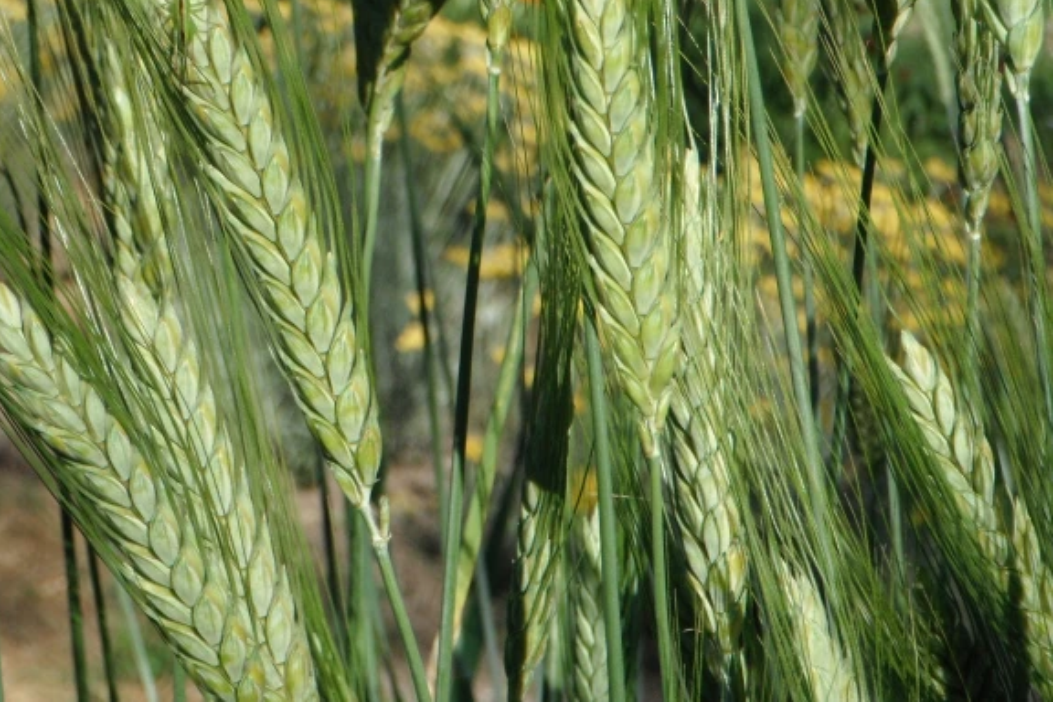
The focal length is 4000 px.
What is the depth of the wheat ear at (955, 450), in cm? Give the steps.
Edges: (899, 335), (1009, 550)
Actual span ≈ 3.7 cm
Span in pixels = √((1009 − 899)² + (550 − 335)²) = 242 px
Distance = focal length × actual span / span in pixels = 4000 × 3.7 / 242 = 61.2 cm
